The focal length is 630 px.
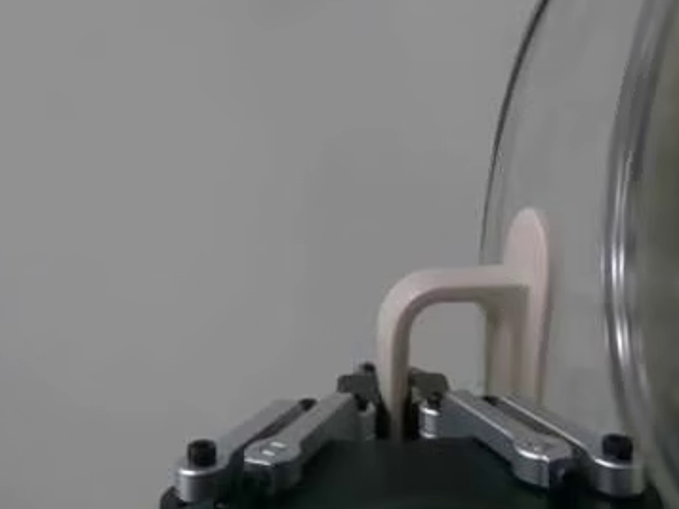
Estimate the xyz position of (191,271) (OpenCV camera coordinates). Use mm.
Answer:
(-133, 15, 571)

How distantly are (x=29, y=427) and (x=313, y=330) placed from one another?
11.98 inches

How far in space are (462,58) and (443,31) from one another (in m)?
0.027

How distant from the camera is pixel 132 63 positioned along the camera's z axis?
0.548 m

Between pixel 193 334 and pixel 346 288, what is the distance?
0.485ft

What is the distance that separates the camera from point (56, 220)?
1.931 ft

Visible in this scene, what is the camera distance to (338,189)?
542 millimetres

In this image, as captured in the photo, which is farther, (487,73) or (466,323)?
(466,323)

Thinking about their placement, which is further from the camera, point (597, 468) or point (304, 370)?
point (304, 370)

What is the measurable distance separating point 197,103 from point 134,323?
211 mm

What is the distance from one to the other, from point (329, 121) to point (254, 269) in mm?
147

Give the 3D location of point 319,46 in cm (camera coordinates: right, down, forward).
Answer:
(-1.7, -17.3, 51.8)

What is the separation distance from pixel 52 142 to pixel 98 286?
0.139m

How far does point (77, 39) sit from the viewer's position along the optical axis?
554 millimetres

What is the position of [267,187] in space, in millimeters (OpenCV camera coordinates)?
(-62, -58, 547)

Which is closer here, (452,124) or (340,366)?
(452,124)

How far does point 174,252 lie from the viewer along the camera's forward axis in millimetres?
571

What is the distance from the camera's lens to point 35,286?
60.4 centimetres

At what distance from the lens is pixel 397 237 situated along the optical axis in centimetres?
54.6

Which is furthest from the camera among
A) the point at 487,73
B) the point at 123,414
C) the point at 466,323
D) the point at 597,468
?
the point at 123,414

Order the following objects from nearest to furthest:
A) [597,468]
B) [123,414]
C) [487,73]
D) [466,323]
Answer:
[597,468], [487,73], [466,323], [123,414]

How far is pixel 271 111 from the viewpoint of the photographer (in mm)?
534

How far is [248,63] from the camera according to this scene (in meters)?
0.528
